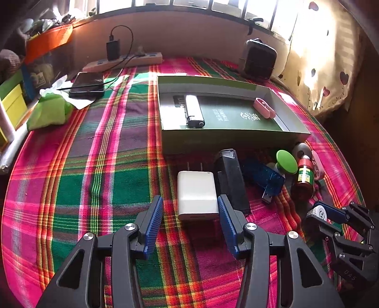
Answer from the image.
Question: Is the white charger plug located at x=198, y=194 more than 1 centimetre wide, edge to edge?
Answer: Yes

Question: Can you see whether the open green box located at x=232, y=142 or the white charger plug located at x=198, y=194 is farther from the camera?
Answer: open green box

